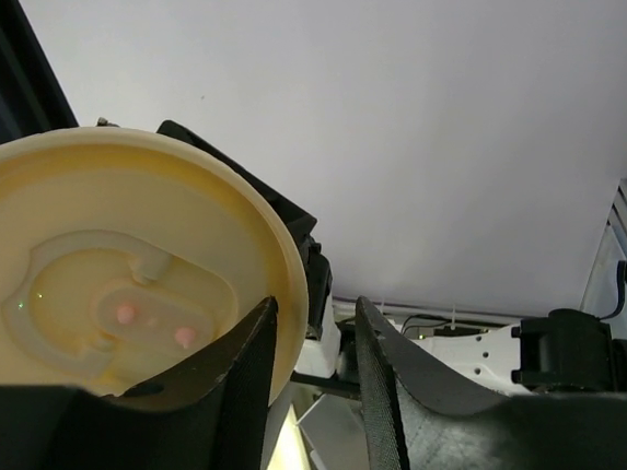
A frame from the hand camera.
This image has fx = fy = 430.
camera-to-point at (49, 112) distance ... 201.4 centimeters.
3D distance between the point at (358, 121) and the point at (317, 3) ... 17.1 centimeters.
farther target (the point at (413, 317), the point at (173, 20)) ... The point at (413, 317).
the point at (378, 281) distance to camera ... 83.9 centimeters.
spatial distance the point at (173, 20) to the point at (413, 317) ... 65.1 centimeters.
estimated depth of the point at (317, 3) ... 57.5 centimeters.
